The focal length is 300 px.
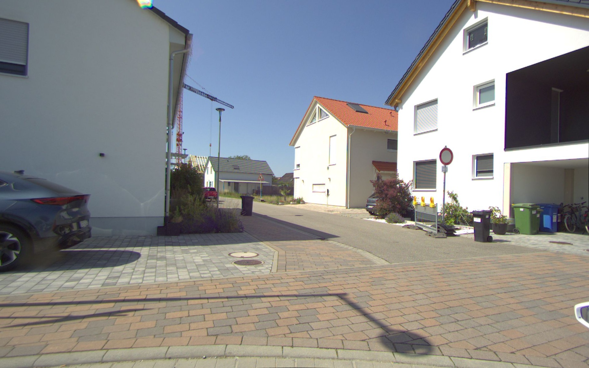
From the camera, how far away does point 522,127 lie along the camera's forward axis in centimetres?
1225

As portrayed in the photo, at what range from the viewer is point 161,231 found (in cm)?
878

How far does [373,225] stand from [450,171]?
477 cm

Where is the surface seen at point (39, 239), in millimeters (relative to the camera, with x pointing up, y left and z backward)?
(-838, 4183, -4905)

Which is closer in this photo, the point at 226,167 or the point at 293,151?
the point at 293,151

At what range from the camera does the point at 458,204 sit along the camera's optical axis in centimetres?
1328

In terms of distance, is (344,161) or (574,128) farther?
(344,161)

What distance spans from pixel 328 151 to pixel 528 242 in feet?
54.8

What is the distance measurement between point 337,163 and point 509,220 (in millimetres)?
12655

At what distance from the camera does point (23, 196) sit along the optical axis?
16.0 ft

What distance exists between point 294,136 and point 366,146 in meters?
9.59

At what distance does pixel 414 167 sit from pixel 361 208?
558cm

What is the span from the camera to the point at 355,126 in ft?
73.0

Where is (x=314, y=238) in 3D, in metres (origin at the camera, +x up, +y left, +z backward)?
(-1.52, -0.53, -9.17)

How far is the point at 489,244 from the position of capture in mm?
8182

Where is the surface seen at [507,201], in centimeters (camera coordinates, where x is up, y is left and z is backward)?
(-54, -803, -1152)

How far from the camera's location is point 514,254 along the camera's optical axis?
22.5ft

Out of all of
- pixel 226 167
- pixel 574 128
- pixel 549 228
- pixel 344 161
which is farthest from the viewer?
pixel 226 167

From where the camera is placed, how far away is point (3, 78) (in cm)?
750

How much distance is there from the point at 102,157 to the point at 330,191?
17.2 m

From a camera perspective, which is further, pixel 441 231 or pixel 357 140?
pixel 357 140

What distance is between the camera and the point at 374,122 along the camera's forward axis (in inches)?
910

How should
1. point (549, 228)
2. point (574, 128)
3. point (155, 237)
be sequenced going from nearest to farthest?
point (155, 237) → point (549, 228) → point (574, 128)
